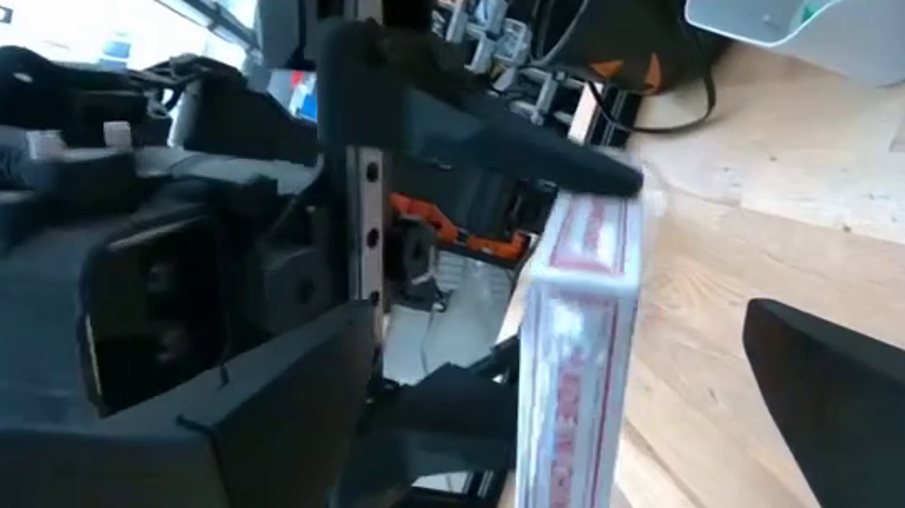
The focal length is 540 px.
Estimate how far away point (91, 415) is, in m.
0.114
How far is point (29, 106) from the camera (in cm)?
18.8
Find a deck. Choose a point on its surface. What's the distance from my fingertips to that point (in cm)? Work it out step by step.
Where the fingertips would meet: at (558, 322), depth ≈ 10.9 cm
Deck: at (575, 345), depth ≈ 8.8 cm
Forward = object depth - fingertip depth = 8.8 - 10.9 = -2.1 cm
Right of the fingertips ≈ 0.1 cm
Down from the fingertips ≈ 0.0 cm
Straight-line distance = √(forward² + right² + down²) = √((-2.1)² + 0.1² + 0.0²) = 2.1 cm
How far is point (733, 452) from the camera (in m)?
0.327
